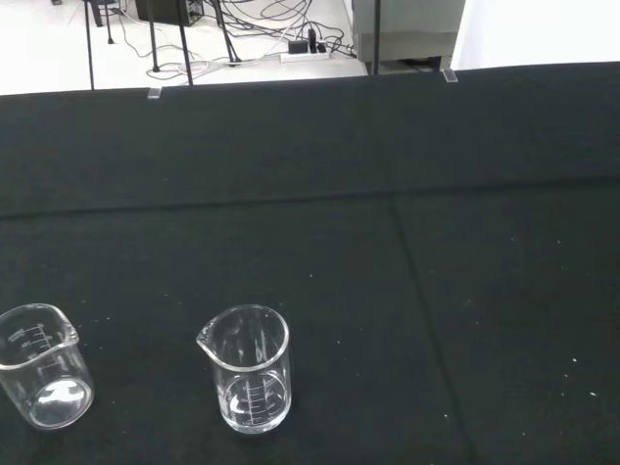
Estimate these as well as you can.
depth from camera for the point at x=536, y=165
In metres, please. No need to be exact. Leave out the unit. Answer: 0.82
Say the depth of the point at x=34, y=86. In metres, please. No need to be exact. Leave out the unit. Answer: 2.34
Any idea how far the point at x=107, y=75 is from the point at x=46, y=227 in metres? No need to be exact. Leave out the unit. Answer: 1.86
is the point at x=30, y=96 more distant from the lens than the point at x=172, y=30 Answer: No
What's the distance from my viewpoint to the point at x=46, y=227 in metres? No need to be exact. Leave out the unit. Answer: 0.73
